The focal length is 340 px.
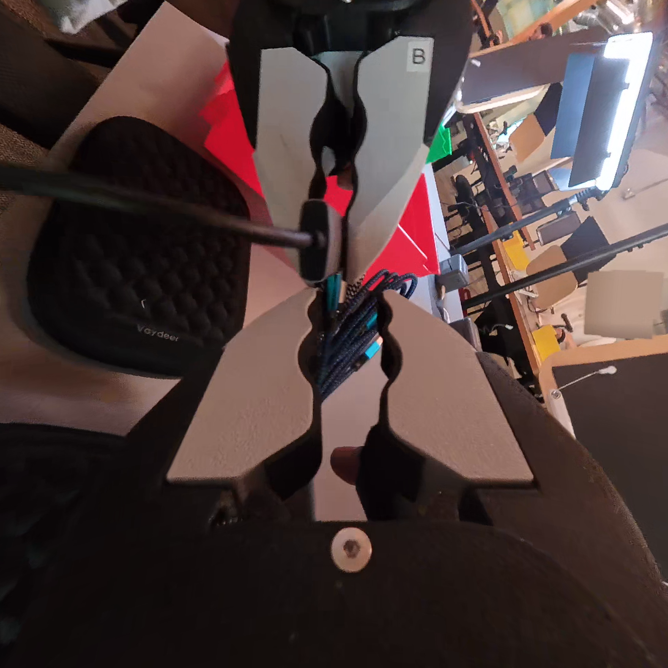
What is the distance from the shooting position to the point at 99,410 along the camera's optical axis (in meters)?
0.194

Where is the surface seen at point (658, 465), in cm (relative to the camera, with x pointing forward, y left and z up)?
(41.2, -40.5, -16.1)

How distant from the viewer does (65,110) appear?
27.2cm

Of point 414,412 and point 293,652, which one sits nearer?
point 293,652

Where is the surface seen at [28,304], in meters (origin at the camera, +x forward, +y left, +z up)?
(0.183, 0.156, 0.016)

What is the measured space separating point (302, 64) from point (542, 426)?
0.473ft

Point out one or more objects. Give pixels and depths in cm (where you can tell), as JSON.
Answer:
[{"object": "black honeycomb-textured case", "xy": [138, 243], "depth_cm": 21.7}, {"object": "red bin", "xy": [420, 234]}]

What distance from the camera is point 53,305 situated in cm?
18.1

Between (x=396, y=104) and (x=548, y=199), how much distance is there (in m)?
5.583

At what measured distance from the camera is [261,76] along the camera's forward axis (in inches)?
4.97

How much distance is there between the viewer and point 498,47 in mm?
1011

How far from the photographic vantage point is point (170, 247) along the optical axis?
23.4cm

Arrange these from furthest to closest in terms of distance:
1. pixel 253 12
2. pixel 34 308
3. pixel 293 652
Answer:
pixel 34 308, pixel 253 12, pixel 293 652

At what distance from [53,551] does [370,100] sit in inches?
8.65

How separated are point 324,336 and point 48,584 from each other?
9.4 cm

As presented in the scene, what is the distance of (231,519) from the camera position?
65 mm

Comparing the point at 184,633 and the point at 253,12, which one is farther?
the point at 253,12

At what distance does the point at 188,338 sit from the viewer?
0.226 metres
